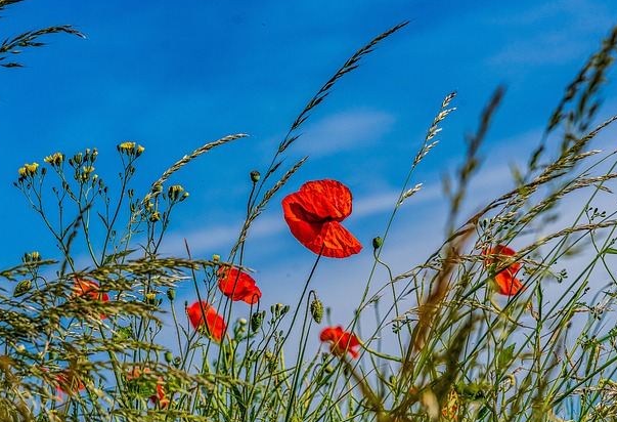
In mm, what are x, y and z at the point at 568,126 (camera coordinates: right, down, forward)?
(501, -163, 1512)

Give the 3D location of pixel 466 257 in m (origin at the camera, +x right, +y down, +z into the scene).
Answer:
(0.33, 0.10, 1.62)

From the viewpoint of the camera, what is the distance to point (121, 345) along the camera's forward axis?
143 centimetres

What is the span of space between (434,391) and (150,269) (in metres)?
0.53

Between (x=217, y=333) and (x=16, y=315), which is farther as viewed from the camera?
(x=217, y=333)

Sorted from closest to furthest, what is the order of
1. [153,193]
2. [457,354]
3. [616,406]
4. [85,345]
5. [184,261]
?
[457,354] < [184,261] < [85,345] < [616,406] < [153,193]

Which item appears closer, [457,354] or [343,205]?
[457,354]

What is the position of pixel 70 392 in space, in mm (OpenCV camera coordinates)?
(-375, 286, 1232)

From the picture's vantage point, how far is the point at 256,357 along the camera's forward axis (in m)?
2.65

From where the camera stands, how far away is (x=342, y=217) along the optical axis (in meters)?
3.02

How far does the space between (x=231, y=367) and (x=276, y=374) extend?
0.15 m

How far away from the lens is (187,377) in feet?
3.93

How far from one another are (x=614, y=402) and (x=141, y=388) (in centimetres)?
135

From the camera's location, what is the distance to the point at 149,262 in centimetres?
143

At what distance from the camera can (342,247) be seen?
117 inches

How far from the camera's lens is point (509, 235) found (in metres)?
1.85

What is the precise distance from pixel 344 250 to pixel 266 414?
2.26 feet

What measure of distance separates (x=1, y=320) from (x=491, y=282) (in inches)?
38.3

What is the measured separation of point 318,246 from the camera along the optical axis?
295 centimetres

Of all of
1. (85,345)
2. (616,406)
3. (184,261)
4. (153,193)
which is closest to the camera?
(184,261)

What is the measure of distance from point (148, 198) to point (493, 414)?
1425 millimetres

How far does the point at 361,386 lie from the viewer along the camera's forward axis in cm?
93
